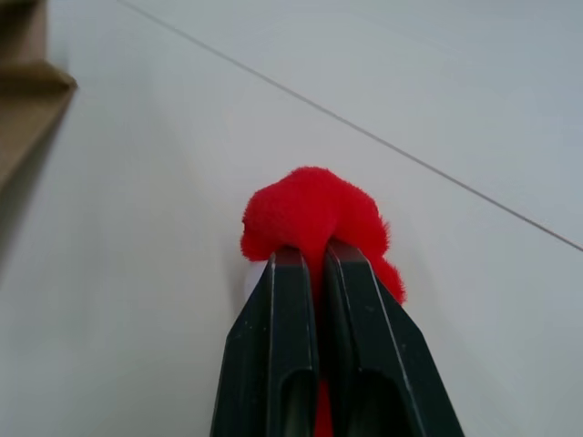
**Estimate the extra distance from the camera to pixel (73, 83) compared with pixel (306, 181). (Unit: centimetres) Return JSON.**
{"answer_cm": 11.9}

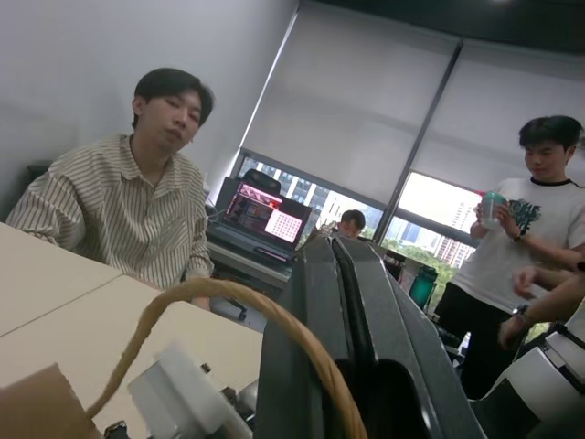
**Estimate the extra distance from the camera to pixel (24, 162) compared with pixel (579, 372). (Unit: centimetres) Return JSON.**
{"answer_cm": 63.5}

